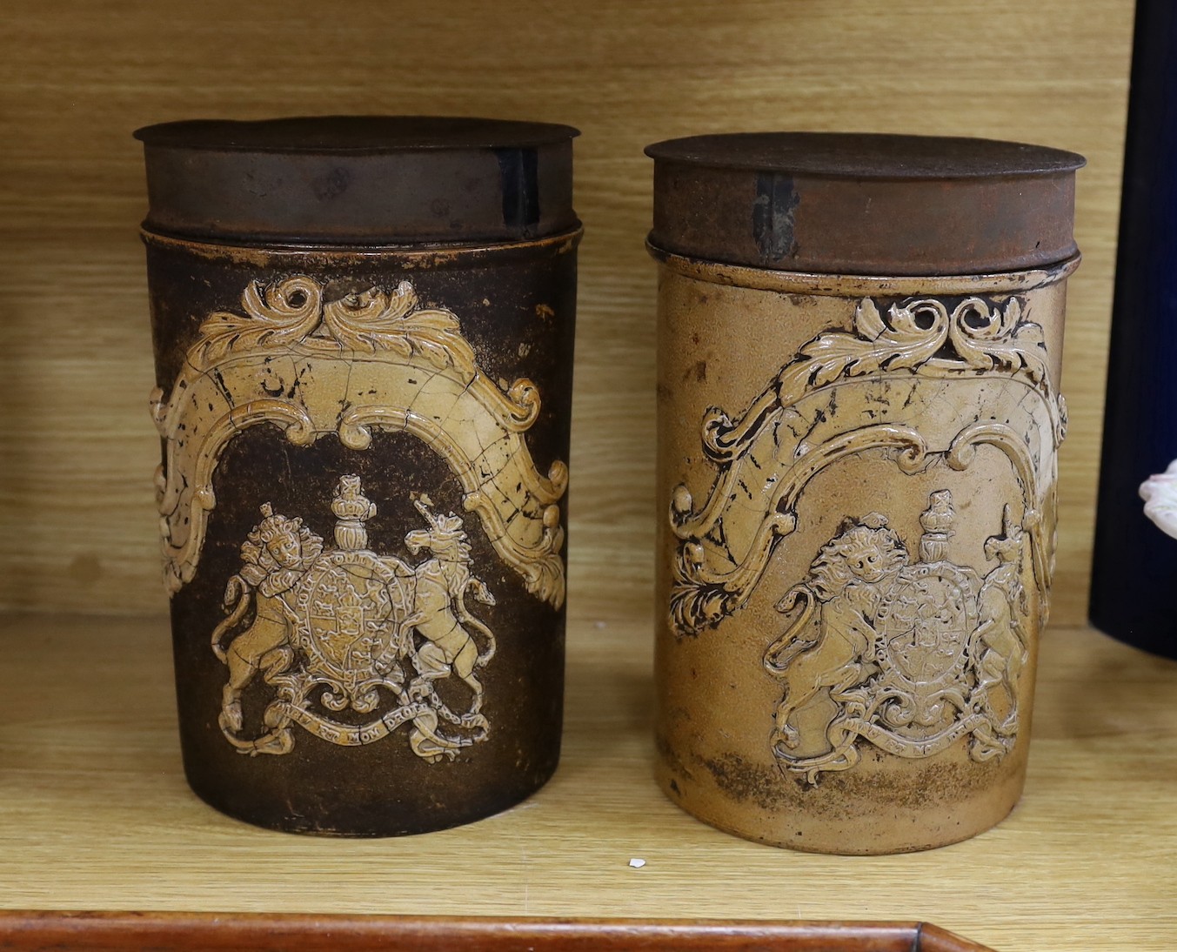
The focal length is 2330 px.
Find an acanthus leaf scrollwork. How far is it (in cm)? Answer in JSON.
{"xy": [350, 403], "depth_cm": 86.8}
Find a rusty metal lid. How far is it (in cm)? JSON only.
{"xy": [357, 179], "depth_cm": 84.5}
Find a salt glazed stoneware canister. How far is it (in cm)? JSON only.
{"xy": [365, 458], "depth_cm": 87.5}
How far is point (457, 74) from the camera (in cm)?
106.4
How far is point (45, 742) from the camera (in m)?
0.99
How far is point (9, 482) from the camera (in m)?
1.13
